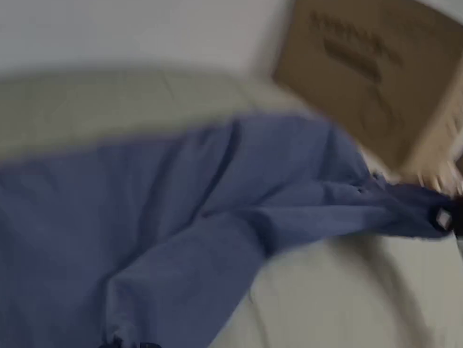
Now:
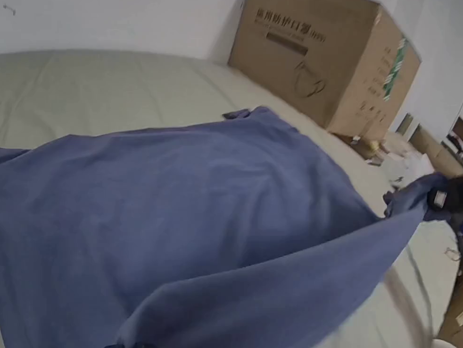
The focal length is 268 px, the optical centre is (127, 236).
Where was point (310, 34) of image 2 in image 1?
[385, 55]
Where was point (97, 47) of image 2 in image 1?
[108, 57]
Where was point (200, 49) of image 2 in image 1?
[236, 59]
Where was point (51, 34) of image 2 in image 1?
[46, 41]
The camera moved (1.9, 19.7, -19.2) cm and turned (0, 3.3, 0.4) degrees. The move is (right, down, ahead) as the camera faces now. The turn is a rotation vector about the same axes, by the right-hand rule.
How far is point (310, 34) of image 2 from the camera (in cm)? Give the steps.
In image 1: (385, 55)
Lens distortion: too large to triangulate
Depth ≈ 58.7 cm
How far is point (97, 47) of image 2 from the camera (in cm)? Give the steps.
In image 1: (108, 57)
Lens distortion: too large to triangulate
Depth ≈ 82.6 cm
